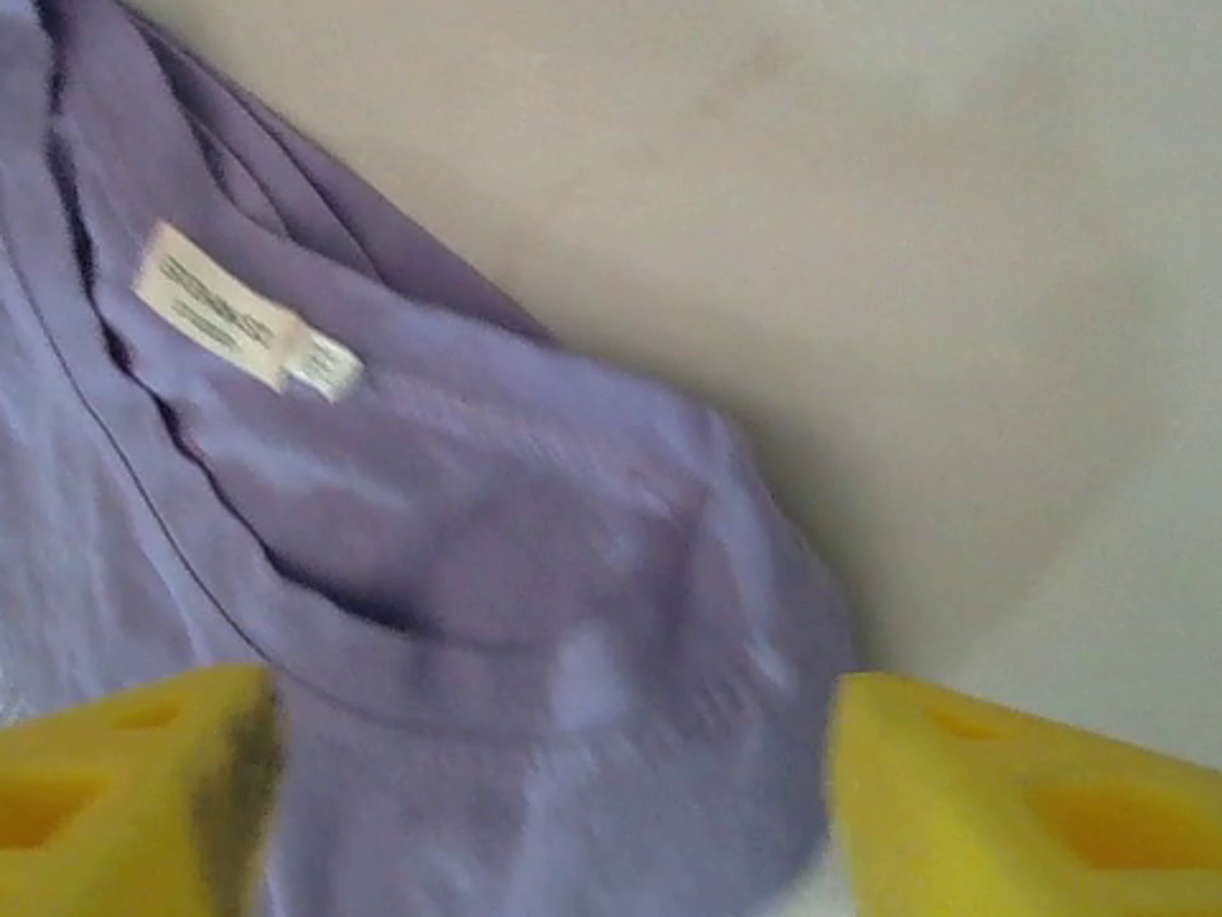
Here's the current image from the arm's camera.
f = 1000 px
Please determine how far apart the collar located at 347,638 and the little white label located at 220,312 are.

68 millimeters.

